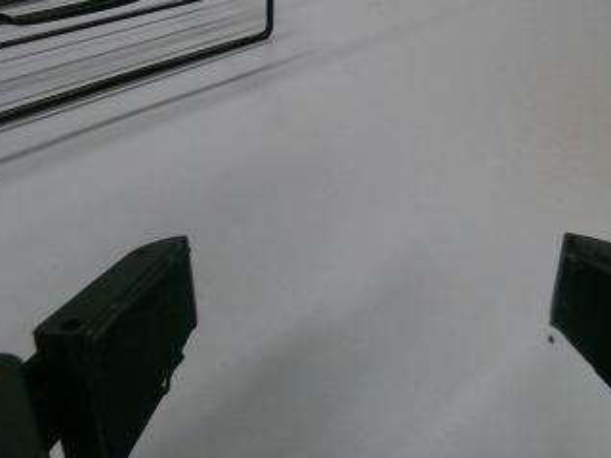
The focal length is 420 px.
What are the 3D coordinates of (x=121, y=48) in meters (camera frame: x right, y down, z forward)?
(-0.104, -0.102, 0.240)

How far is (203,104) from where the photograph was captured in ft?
0.702

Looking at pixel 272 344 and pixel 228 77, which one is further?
pixel 228 77

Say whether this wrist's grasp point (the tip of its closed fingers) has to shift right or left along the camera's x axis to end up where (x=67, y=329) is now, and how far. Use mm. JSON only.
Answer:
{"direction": "left", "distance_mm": 51}

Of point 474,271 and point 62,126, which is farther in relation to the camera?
point 62,126

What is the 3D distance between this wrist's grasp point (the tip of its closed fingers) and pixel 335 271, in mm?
47

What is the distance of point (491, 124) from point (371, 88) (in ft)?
0.221

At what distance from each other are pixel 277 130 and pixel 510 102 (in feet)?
0.435

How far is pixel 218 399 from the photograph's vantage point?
0.130 meters

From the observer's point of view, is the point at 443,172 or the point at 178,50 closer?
the point at 443,172

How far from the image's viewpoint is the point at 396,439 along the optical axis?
124 millimetres

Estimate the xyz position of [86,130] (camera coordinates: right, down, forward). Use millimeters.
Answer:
(-102, -46, 200)

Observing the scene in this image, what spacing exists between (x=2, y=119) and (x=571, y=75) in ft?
1.021

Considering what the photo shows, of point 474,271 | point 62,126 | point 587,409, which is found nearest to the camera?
point 587,409

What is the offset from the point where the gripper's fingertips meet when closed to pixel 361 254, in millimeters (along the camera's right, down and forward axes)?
(6, 3, 50)

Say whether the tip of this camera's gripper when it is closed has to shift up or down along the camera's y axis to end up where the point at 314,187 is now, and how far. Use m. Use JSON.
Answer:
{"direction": "up", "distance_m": 0.026}

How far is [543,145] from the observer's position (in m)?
0.204

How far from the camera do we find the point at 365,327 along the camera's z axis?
14.5 cm

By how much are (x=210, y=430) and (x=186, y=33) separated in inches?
8.75

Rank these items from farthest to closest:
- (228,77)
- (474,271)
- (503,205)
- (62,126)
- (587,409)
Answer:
(228,77) → (62,126) → (503,205) → (474,271) → (587,409)

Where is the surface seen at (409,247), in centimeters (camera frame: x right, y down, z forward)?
(4.2, 0.7, 16.6)

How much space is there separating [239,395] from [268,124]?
0.420ft

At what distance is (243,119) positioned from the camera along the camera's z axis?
0.683ft

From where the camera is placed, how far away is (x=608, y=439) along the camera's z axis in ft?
0.407

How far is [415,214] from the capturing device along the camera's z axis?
0.577 ft

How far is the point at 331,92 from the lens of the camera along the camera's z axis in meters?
0.224

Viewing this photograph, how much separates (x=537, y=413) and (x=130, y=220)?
16.3 cm
